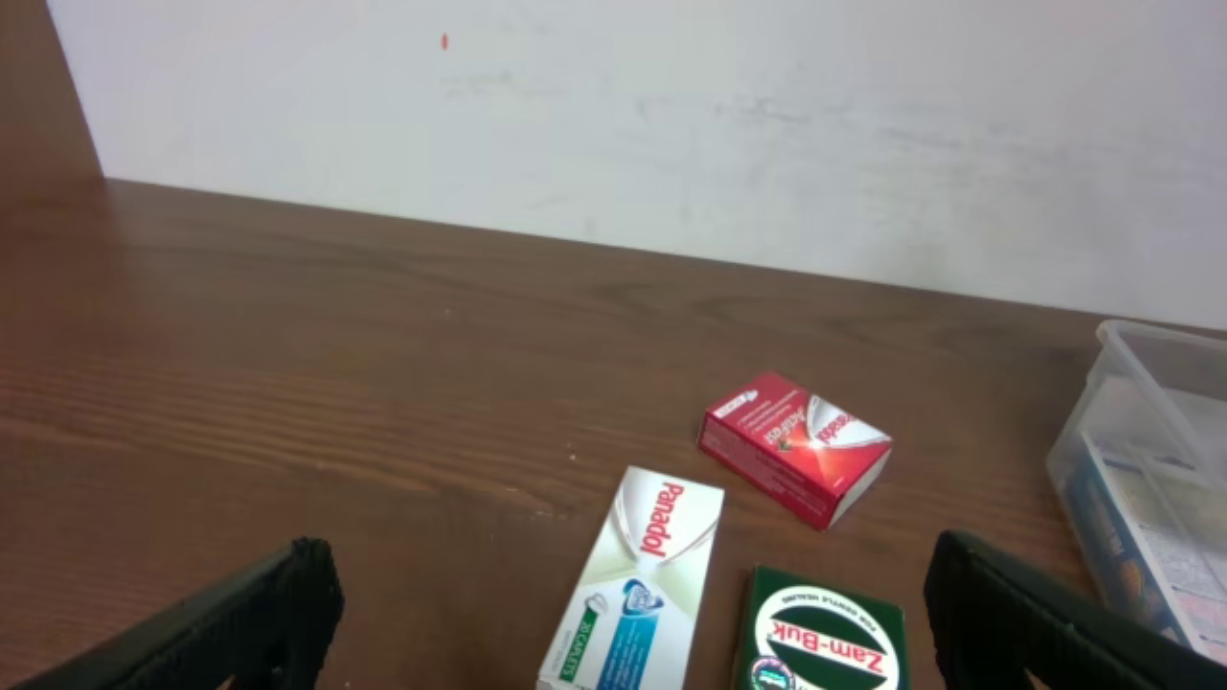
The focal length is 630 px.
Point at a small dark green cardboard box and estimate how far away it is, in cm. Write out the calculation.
Location: (819, 631)
Endpoints: (742, 627), (902, 627)
Span in the image = 902 - 742 = 160 px
Physical span ≈ 6.7 cm
Depth = focal length * physical span / span in the image = 630 * 6.7 / 160 = 26.4 cm
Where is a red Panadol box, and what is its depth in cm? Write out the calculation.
Location: (794, 443)
Endpoints: (729, 397), (863, 490)
Span in the image = sqrt((863 - 729)^2 + (490 - 397)^2) = 163 px
Physical span ≈ 8.8 cm
Depth = focal length * physical span / span in the image = 630 * 8.8 / 163 = 34.0 cm
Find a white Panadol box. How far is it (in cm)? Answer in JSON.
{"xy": [620, 650], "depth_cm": 23.1}
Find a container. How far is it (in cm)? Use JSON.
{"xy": [1139, 451], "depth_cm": 30.1}
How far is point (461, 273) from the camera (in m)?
0.534
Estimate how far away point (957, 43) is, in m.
0.495
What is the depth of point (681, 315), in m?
0.513
